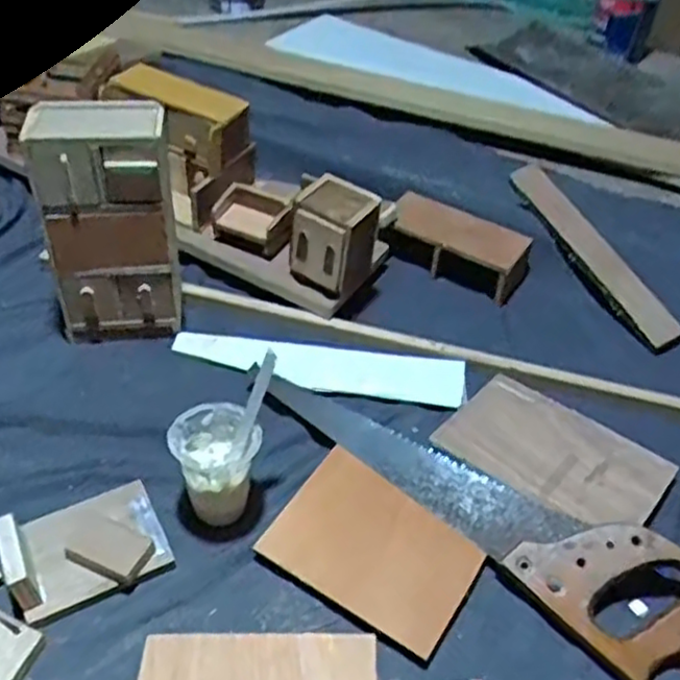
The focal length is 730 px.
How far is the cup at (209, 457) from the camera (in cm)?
61.4
